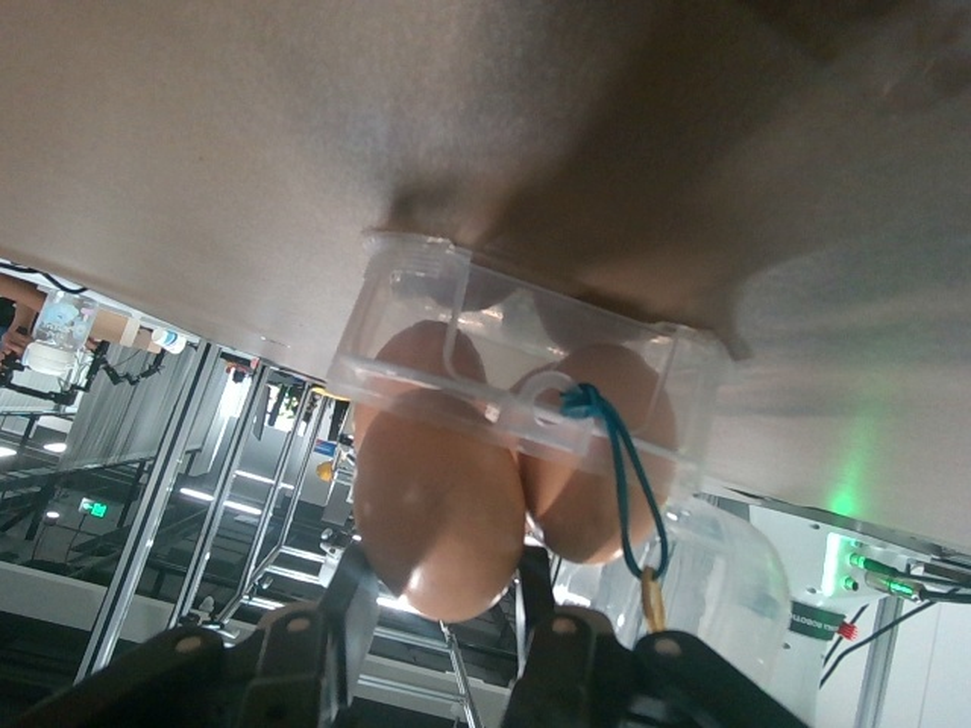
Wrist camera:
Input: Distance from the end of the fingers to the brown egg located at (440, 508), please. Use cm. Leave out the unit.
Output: 3.8
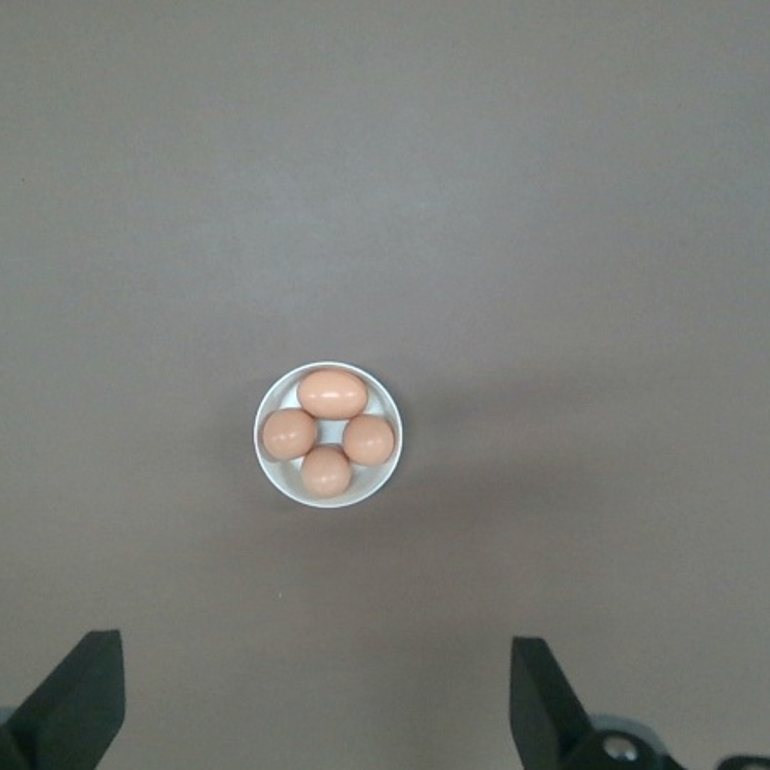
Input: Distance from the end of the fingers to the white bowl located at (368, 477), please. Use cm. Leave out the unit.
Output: 37.6
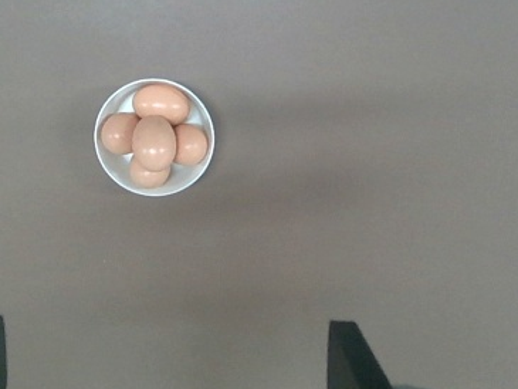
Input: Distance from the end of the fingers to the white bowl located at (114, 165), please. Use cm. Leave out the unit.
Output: 40.3
